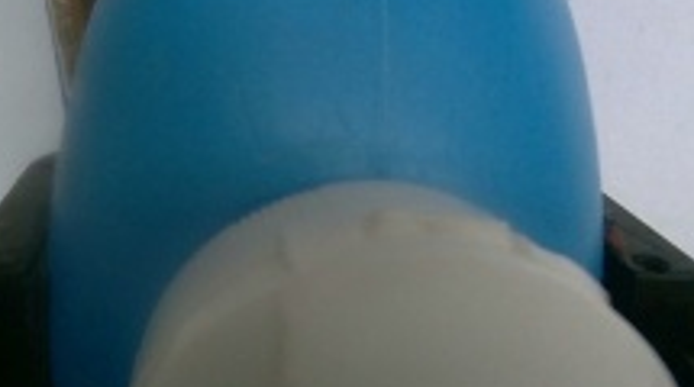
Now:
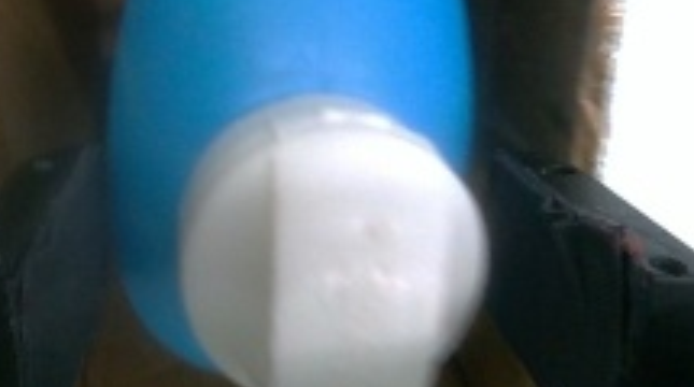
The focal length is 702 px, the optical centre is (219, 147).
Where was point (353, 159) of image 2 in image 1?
moved
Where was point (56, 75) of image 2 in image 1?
hidden
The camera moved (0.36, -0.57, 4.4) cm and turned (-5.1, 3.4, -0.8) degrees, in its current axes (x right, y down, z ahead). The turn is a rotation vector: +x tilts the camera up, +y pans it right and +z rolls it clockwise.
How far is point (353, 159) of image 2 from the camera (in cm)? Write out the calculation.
In image 1: it moved, so can't triangulate
Depth ≈ 5.9 cm
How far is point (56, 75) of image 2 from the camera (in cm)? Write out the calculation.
In image 1: hidden, so can't triangulate
Depth ≈ 15.6 cm
